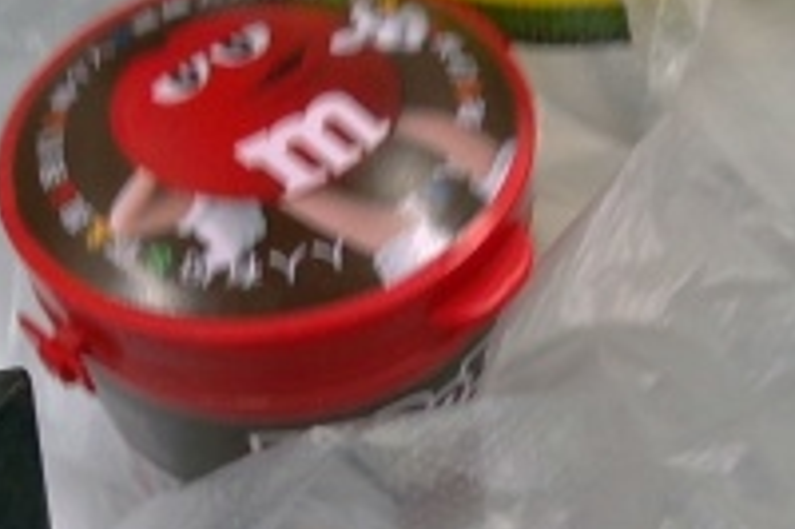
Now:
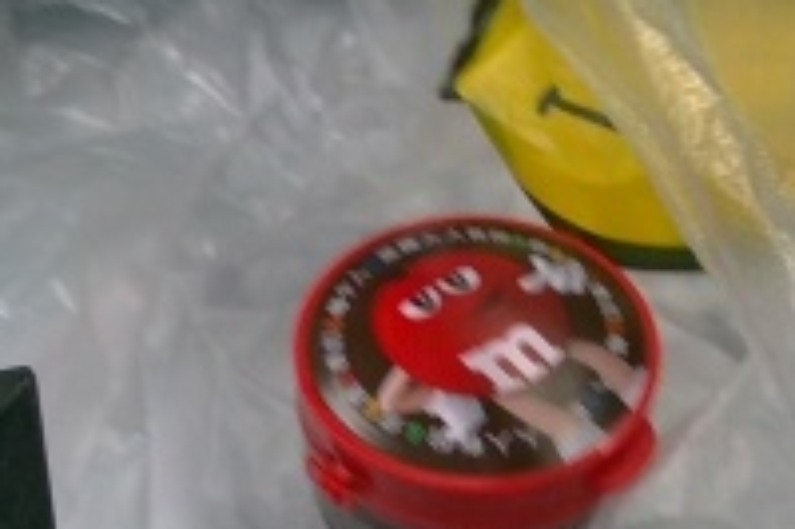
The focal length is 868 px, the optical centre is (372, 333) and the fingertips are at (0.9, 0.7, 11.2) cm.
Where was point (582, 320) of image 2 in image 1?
[420, 82]
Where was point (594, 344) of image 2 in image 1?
[438, 113]
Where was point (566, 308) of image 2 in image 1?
[397, 69]
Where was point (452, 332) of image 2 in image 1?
[224, 114]
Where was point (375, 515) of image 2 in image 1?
[130, 391]
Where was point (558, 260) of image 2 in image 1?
[390, 8]
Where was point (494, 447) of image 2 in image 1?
[277, 271]
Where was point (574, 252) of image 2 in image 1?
out of view
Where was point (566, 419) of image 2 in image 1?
[392, 221]
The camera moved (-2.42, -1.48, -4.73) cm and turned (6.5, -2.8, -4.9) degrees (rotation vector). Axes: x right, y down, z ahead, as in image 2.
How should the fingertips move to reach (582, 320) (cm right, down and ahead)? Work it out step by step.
In image 1: (420, 82)
Lens distortion: small
Without the rotation = (420, 82) rotated by (-6.5, 2.8, 4.9) degrees = (478, 191)
Shift in y = 191 - 320 = -129 px
Pixels from centre = 191 - 333 = -142 px
Depth = (focal length * move down - pixels from centre * move ahead) / shift = (868 * (-1.48) - (-142) * (-4.73)) / (-129) = (-1284.64 - 671.66) / (-129) = -1956.3 / (-129) = 15.2 cm
Right of the camera = (x - centre x) * depth / focal length = (582 - 372) * 15.2 / 868 = 3.7 cm
Down from the camera = (y - centre y) * depth / focal length = (320 - 333) * 15.2 / 868 = -0.2 cm
Offset = (right, down, depth) - fingertips = (3.7, -0.2, 15.2) - (0.9, 0.7, 11.2) = (2.8, -0.9, 4.0) cm
Would the fingertips close on that exact spot? no
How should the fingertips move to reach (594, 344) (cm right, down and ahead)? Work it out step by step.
In image 1: (438, 113)
Lens distortion: small
Without the rotation = (438, 113) rotated by (-6.5, 2.8, 4.9) degrees = (493, 222)
Shift in y = 222 - 344 = -122 px
Pixels from centre = 222 - 333 = -111 px
Depth = (focal length * move down - pixels from centre * move ahead) / shift = (868 * (-1.48) - (-111) * (-4.73)) / (-122) = (-1284.64 - 525.03) / (-122) = -1809.67 / (-122) = 14.8 cm
Right of the camera = (x - centre x) * depth / focal length = (594 - 372) * 14.8 / 868 = 3.8 cm
Down from the camera = (y - centre y) * depth / focal length = (344 - 333) * 14.8 / 868 = 0.2 cm
Offset = (right, down, depth) - fingertips = (3.8, 0.2, 14.8) - (0.9, 0.7, 11.2) = (2.9, -0.5, 3.6) cm
Would the fingertips close on that exact spot? no
